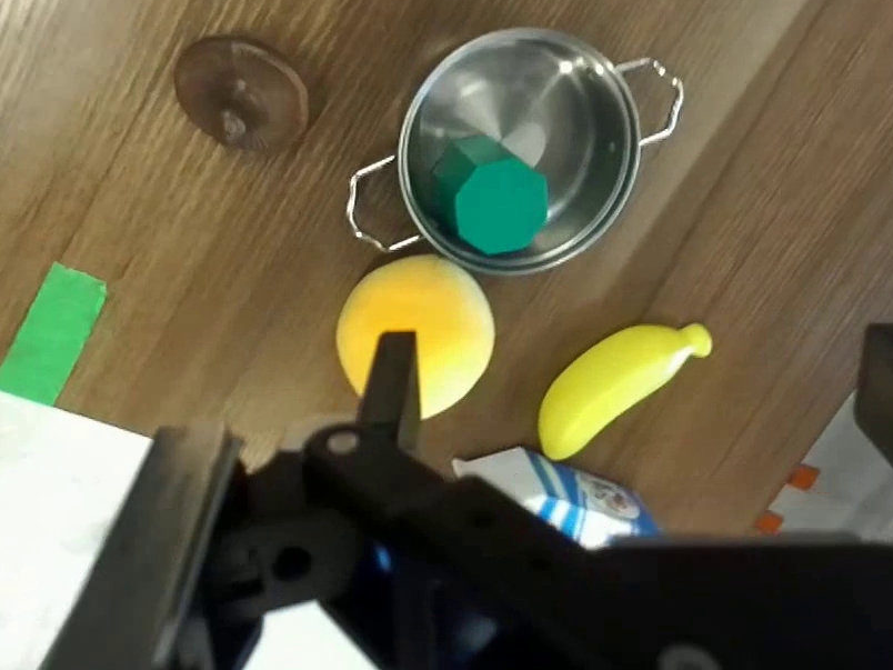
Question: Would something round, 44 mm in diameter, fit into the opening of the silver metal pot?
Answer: yes

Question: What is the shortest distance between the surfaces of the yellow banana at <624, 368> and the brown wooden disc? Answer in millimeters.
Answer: 165

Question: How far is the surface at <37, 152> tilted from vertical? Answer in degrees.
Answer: 90

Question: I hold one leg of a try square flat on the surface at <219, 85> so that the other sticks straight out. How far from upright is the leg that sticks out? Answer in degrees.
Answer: 26

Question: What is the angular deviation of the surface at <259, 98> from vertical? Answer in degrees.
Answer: 80

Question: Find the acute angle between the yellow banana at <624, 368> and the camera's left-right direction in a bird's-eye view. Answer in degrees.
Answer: 36

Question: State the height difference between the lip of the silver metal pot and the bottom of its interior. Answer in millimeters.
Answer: 28

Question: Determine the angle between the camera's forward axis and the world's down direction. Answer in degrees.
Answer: 29

